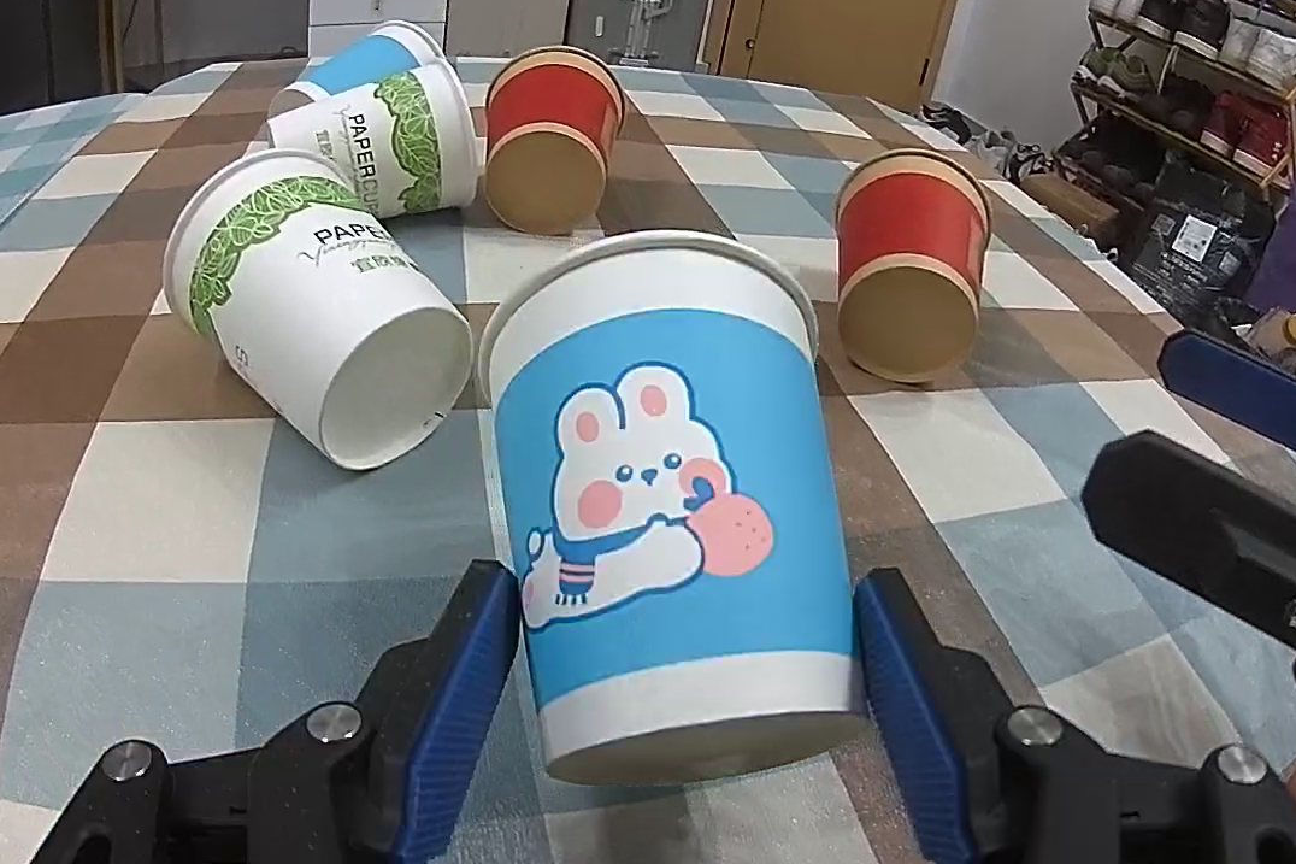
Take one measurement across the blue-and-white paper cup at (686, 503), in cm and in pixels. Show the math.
Actual span: about 5.8 cm
Opposite edges: (508, 528), (834, 484)
Span in the image = sqrt((834 - 508)^2 + (528 - 484)^2) = 329 px
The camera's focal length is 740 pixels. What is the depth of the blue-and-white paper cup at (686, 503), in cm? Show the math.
Depth = focal length * actual span / span in the image = 740 * 5.8 / 329 = 13.0 cm
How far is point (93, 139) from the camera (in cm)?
40.4
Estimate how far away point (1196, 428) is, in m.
0.349
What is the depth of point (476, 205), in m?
0.383
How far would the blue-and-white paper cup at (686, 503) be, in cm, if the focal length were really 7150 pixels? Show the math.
Depth = focal length * actual span / span in the image = 7150 * 5.8 / 329 = 126.0 cm
